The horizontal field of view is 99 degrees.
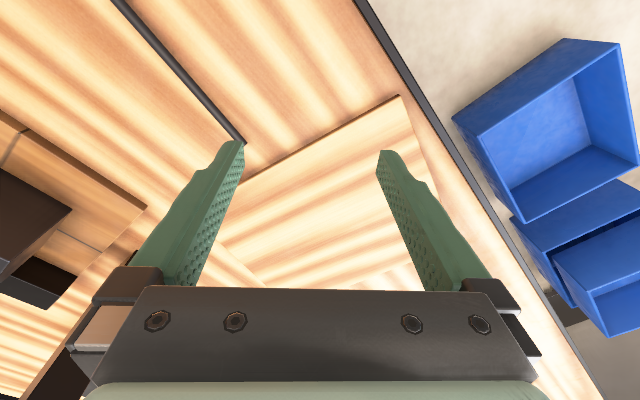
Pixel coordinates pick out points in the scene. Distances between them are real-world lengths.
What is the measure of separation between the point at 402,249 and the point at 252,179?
0.799 ft

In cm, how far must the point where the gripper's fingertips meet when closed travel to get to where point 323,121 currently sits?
15.5

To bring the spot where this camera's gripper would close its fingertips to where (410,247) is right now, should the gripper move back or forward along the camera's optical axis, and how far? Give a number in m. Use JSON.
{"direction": "back", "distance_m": 0.052}

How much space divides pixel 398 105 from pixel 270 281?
323 mm

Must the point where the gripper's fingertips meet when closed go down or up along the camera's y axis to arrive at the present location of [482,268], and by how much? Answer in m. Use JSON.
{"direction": "down", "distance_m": 0.048}

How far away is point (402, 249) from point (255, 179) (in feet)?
0.788

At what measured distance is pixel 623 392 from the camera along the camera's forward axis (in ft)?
5.676

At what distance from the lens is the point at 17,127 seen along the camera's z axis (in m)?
0.289

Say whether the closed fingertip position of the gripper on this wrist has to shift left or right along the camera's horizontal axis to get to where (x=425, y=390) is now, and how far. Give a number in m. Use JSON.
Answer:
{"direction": "right", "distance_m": 0.023}

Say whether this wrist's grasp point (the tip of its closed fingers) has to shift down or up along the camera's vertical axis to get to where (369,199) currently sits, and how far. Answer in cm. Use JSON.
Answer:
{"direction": "down", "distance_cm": 2.5}

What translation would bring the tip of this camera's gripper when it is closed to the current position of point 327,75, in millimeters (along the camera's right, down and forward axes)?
(12, -103, 114)

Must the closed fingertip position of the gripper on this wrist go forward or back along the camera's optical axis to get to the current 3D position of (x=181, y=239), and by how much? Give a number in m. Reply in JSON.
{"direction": "back", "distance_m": 0.078}

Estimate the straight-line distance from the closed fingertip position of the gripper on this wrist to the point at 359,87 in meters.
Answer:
0.160

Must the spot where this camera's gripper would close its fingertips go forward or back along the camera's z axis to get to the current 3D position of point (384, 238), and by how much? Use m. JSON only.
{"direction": "forward", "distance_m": 0.232}

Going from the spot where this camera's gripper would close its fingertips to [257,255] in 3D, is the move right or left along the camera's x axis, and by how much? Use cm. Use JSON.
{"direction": "left", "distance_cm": 8.9}

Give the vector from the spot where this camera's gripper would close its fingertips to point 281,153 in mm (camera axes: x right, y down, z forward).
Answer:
(-42, -30, 161)

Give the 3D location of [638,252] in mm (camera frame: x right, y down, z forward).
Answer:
(1262, 208, 1078)

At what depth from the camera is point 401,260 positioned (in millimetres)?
426

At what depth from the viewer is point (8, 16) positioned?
24.3cm

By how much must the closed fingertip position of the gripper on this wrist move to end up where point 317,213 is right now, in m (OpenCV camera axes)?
(0.001, 0.044, 0.202)
